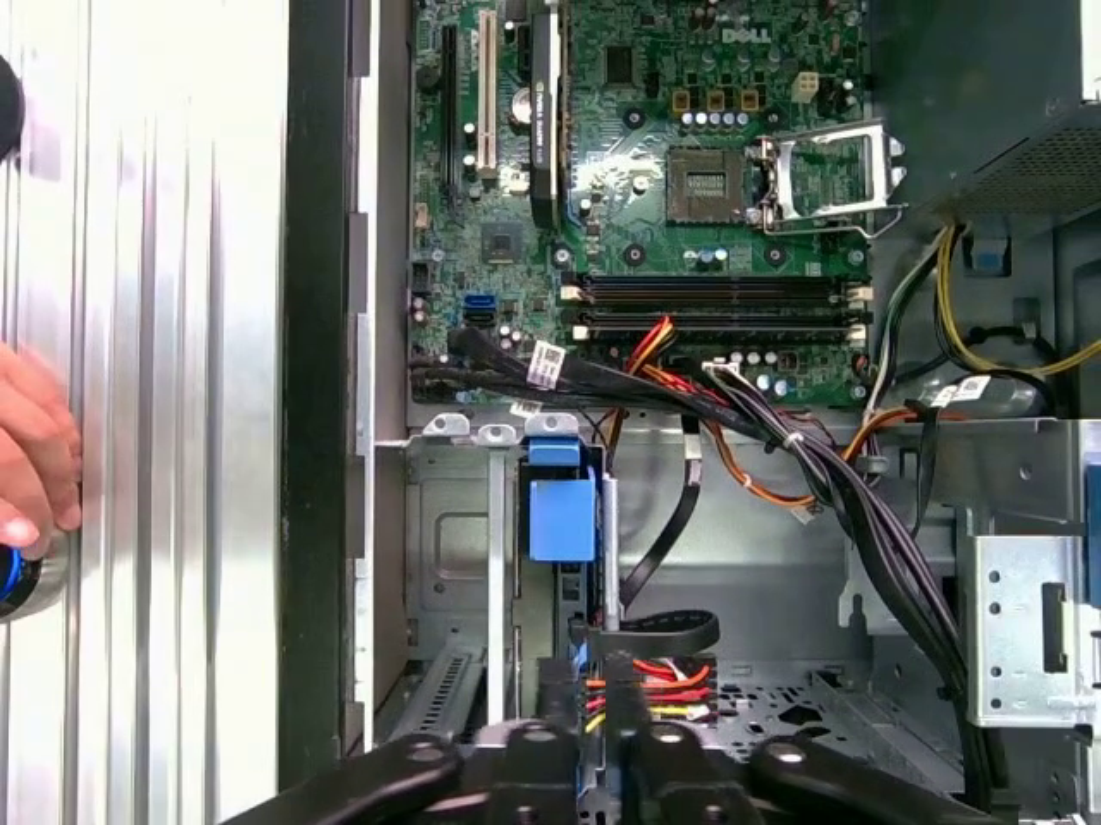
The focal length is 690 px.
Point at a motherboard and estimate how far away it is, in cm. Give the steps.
Location: (597, 138)
Edges: (412, 203), (848, 203)
Size in pixels = 848 - 412 = 436 px
Actual size ≈ 23.1 cm
Depth = focal length * actual size / size in pixels = 690 * 23.1 / 436 = 36.6 cm
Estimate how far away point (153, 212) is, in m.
0.385
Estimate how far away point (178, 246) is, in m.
0.385
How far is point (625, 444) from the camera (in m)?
0.376
